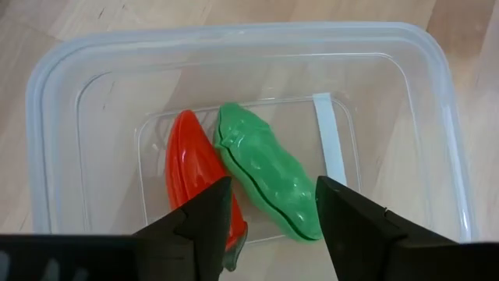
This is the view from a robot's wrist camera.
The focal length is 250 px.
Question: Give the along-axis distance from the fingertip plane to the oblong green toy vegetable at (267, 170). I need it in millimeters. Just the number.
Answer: 14

